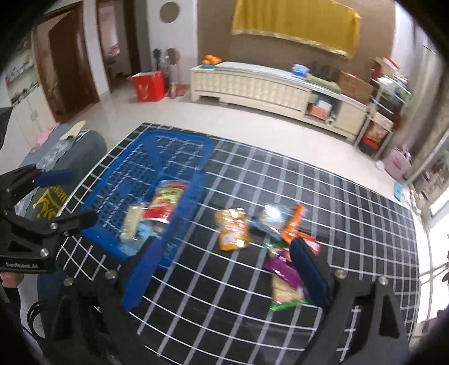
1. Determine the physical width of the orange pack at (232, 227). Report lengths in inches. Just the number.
2.5
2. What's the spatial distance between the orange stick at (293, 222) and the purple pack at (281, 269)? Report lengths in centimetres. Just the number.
10.2
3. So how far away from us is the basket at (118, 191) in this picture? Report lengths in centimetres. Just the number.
30.0
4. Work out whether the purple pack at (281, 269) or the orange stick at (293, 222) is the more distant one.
orange stick
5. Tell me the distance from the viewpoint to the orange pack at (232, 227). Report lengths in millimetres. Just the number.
344
